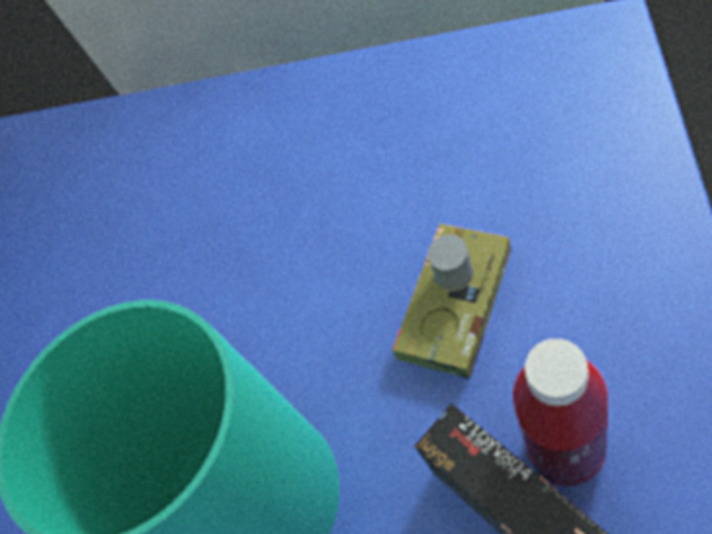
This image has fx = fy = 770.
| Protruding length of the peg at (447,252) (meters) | 0.03 |
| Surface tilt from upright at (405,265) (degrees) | 90 |
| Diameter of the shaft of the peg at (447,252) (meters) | 0.03 |
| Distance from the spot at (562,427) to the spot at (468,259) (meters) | 0.16 |
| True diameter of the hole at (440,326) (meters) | 0.03 |
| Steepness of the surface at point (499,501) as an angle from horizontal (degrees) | 0 |
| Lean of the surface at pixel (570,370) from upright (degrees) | 90 |
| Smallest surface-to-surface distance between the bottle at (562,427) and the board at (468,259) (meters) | 0.05 |
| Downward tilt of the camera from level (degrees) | 57 |
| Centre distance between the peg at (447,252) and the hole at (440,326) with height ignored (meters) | 0.04 |
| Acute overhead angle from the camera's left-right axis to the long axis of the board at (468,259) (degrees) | 68 |
